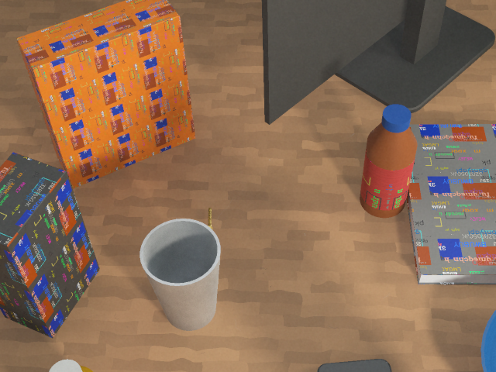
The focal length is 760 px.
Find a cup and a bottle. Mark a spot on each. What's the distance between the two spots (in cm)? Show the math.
Cup: pixel (183, 263), depth ~ 82.5 cm
Bottle: pixel (388, 163), depth ~ 83.5 cm
Gap across the image ~ 24.8 cm
Depth gap = 83.5 - 82.5 = 1.0 cm
Distance = sqrt(gap across the image**2 + depth gap**2) = sqrt(24.8**2 + 1.0**2) = 24.8 cm
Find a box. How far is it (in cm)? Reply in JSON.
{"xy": [41, 246], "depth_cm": 74.2}
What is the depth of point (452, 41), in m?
1.089
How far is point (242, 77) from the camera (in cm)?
107.1
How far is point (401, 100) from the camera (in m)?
1.019
